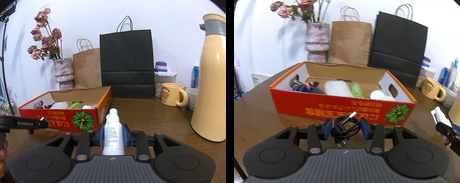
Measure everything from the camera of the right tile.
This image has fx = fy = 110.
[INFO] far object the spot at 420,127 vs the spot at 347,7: the spot at 347,7
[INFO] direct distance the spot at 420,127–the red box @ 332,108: 24.5 centimetres
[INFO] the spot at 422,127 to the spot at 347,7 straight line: 64.5 centimetres
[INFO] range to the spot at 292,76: 28.9 centimetres
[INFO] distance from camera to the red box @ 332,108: 20.7 centimetres
